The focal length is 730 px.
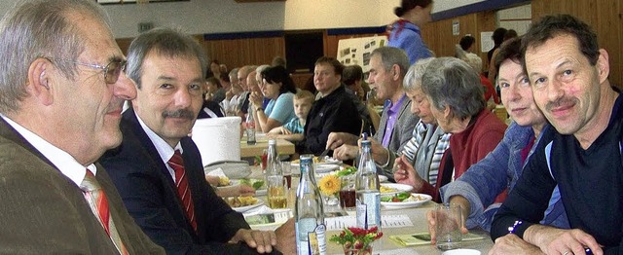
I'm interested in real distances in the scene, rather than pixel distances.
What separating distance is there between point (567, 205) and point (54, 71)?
4.97ft

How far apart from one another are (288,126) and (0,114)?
5864mm

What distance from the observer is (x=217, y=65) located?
48.3 ft

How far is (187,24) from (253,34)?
147 cm

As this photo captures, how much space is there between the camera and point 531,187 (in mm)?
2297

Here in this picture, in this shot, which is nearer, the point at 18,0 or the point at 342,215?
the point at 18,0

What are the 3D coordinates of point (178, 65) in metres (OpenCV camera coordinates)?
(-0.44, -0.21, 2.44)

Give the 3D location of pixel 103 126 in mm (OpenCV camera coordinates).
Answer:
(-417, -3, 1462)

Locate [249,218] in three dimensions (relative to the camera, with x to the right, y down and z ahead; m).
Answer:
(-0.24, 0.35, 2.80)

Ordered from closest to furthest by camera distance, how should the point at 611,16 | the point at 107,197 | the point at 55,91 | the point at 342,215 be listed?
the point at 55,91
the point at 107,197
the point at 342,215
the point at 611,16

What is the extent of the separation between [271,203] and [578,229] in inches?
54.6

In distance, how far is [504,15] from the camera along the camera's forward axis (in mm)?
12766

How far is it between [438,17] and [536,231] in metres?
11.6

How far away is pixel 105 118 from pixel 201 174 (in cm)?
123

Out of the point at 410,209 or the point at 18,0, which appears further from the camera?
the point at 410,209

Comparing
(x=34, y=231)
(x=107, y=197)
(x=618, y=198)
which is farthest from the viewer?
(x=618, y=198)

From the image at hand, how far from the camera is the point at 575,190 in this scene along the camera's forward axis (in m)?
2.09

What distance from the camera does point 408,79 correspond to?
11.8 feet

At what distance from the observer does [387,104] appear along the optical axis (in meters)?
4.82

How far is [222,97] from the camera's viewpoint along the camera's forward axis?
436 inches

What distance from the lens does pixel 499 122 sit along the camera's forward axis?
3080 mm

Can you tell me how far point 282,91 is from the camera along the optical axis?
7.70 meters

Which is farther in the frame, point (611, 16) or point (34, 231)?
point (611, 16)
